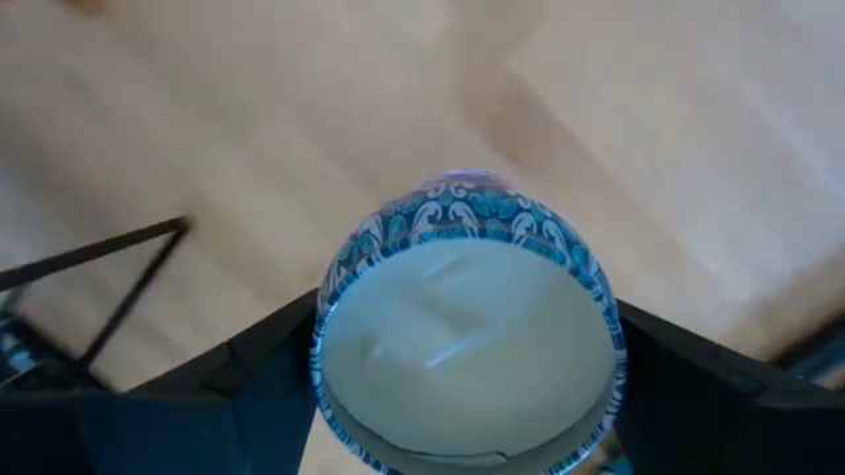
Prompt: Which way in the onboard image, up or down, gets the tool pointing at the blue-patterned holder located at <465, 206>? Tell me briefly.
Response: The gripper should go up.

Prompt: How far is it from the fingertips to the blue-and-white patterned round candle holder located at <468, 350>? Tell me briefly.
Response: That's about 2.4cm.

